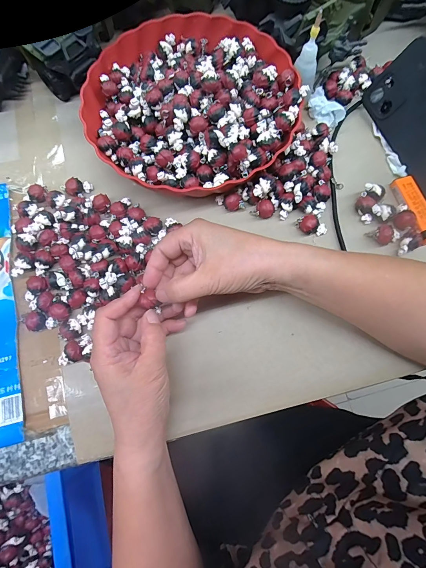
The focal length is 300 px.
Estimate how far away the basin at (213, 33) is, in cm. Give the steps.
Opposite edges: (80, 103), (302, 103)
Actual size ~ 26.4 cm
Apparent size = 302 - 80 = 222 px
Distance = focal length * actual size / apparent size = 300 * 26.4 / 222 = 35.7 cm
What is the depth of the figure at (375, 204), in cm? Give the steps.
Opposite edges: (354, 208), (395, 208)
Actual size ~ 4.5 cm
Apparent size = 395 - 354 = 41 px
Distance = focal length * actual size / apparent size = 300 * 4.5 / 41 = 32.9 cm
